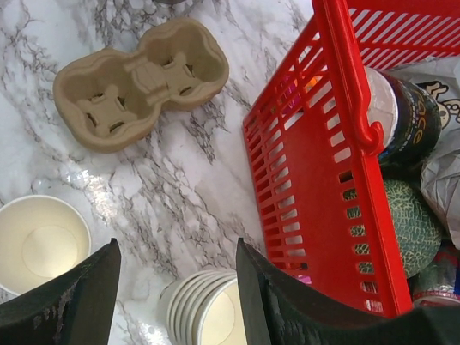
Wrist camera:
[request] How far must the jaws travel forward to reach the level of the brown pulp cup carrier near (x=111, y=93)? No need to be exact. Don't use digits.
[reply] Twelve inches
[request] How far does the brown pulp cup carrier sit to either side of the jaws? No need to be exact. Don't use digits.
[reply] Left four inches
